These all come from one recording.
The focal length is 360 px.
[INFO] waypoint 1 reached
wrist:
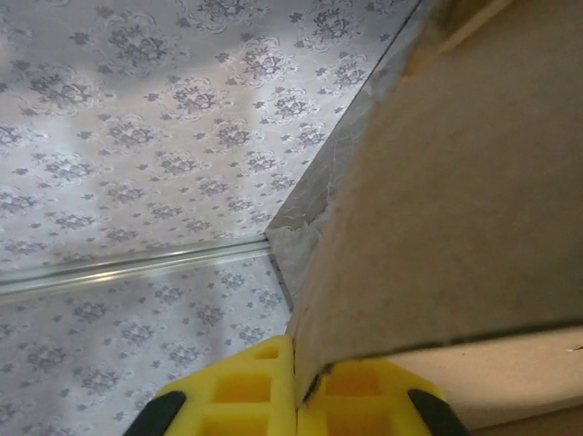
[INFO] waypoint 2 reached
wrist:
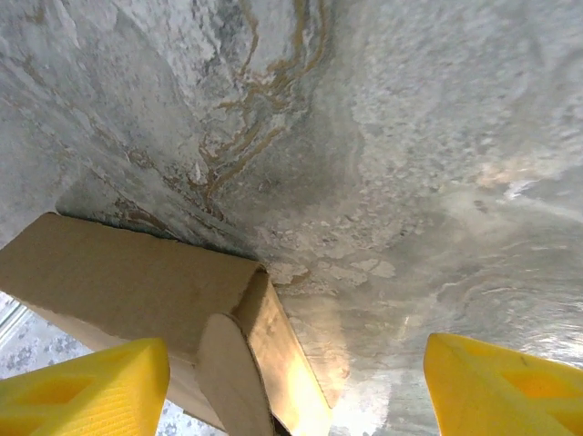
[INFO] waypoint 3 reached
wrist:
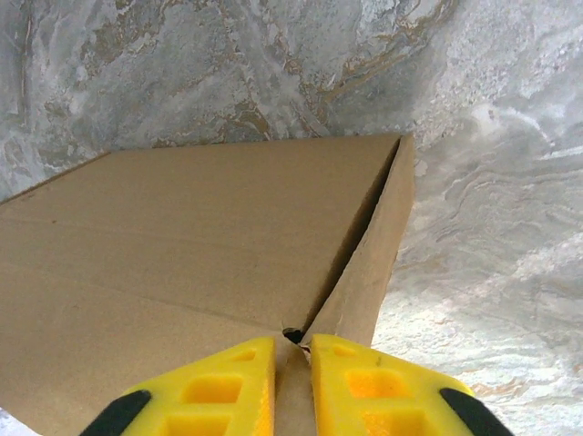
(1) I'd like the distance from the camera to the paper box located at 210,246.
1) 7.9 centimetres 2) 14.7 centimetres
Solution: 2
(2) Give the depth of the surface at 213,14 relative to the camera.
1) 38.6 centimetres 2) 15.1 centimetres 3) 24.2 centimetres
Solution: 3
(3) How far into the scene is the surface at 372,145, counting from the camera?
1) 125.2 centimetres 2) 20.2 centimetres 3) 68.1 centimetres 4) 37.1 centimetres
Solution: 2
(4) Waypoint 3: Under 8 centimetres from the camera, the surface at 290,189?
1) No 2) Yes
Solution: 1
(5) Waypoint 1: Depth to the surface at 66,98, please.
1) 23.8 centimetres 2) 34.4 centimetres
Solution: 2
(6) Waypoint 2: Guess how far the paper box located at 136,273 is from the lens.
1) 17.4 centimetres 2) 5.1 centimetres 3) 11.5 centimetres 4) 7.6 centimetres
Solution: 1
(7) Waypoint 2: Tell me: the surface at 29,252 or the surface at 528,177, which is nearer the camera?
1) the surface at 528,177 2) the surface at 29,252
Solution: 1
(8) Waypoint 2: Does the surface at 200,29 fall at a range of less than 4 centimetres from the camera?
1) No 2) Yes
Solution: 1
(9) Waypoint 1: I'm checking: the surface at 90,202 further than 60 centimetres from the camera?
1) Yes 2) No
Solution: 2
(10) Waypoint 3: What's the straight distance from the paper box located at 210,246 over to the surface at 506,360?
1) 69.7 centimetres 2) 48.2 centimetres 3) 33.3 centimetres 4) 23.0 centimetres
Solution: 4
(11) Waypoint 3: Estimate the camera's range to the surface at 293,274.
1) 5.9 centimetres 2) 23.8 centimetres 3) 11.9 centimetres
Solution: 3
